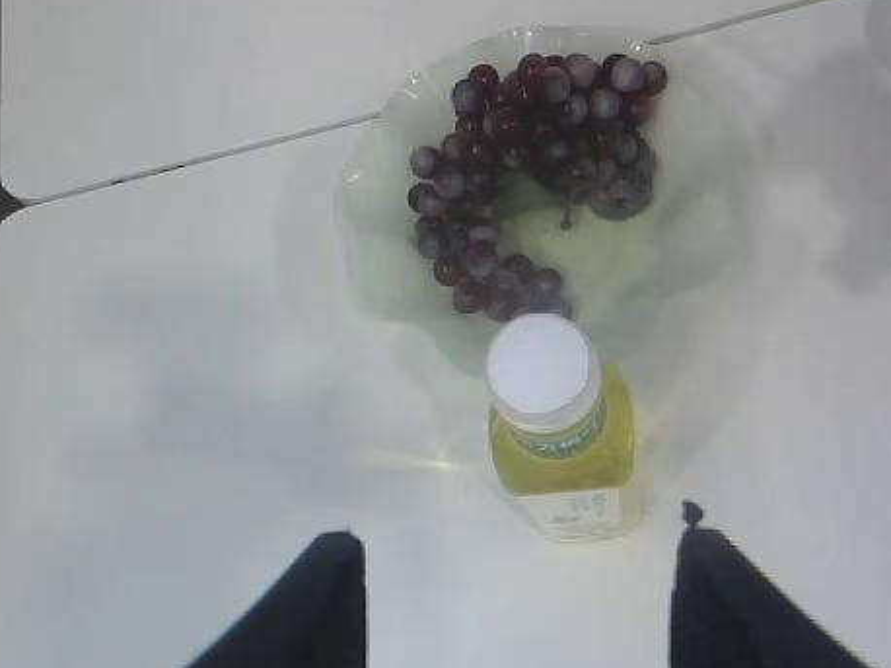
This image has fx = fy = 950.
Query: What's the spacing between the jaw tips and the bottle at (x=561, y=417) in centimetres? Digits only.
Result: 21.8
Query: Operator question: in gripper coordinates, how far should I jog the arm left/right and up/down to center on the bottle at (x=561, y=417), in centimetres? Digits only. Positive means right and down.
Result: (1.8, 7.1)
